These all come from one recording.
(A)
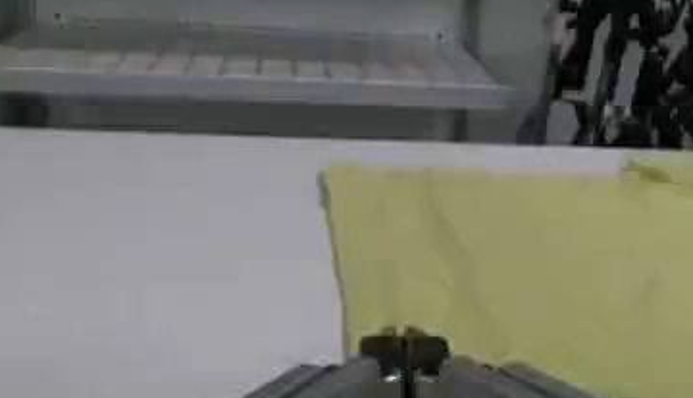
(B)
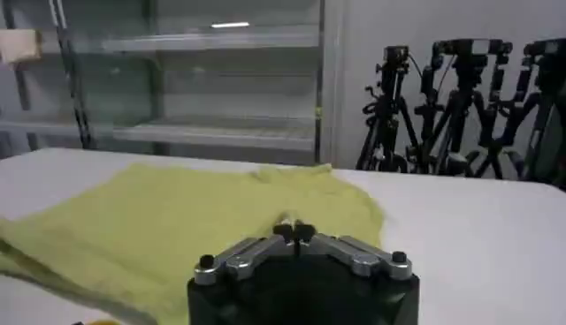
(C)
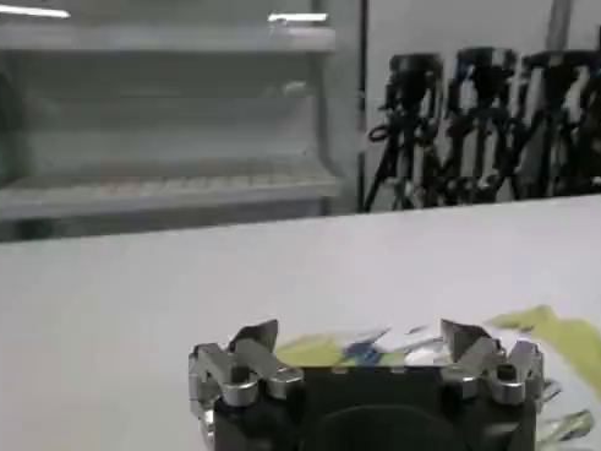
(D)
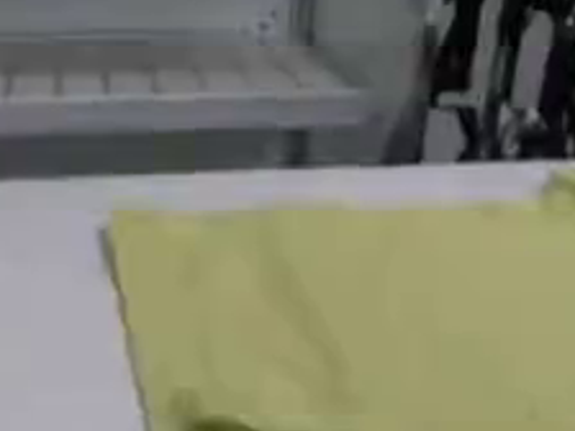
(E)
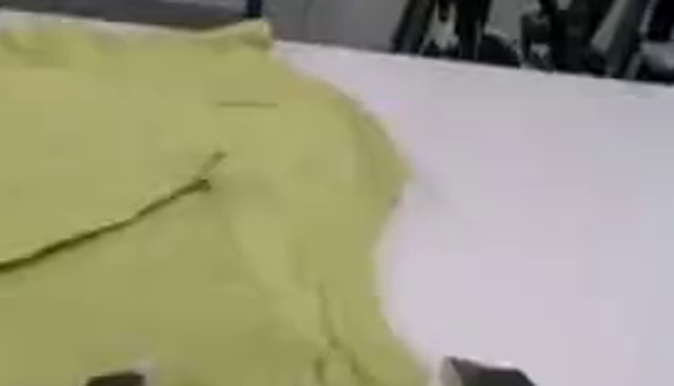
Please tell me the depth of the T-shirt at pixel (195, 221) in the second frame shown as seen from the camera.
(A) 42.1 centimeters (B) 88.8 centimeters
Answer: (A) 42.1 centimeters
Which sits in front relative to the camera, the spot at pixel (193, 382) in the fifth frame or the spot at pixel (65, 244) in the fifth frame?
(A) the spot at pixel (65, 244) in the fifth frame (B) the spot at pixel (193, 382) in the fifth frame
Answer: (B) the spot at pixel (193, 382) in the fifth frame
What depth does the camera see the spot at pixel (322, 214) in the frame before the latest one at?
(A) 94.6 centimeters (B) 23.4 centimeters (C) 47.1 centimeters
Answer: (C) 47.1 centimeters
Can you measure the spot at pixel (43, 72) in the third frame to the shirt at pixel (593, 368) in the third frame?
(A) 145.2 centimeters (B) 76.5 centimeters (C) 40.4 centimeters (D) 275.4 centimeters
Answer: (A) 145.2 centimeters
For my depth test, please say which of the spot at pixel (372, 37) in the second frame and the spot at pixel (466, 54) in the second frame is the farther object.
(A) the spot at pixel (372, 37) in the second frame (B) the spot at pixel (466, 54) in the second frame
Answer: (A) the spot at pixel (372, 37) in the second frame
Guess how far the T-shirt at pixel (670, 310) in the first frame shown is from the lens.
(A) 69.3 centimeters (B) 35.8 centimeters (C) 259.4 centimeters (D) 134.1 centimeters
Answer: (B) 35.8 centimeters
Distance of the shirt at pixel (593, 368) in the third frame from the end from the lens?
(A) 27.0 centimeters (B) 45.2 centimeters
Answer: (A) 27.0 centimeters
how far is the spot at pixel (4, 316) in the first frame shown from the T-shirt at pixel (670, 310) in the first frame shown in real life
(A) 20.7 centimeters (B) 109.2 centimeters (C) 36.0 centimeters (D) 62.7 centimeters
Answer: (C) 36.0 centimeters
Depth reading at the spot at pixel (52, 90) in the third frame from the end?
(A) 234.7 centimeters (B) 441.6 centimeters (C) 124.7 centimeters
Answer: (C) 124.7 centimeters
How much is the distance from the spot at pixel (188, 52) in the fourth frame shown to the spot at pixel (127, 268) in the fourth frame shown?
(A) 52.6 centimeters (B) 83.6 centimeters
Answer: (B) 83.6 centimeters
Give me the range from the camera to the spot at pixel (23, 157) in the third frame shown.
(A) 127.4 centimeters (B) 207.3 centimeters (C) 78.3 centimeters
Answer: (A) 127.4 centimeters
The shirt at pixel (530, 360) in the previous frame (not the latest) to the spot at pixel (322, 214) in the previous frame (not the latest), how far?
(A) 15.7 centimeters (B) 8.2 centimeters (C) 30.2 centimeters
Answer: (A) 15.7 centimeters
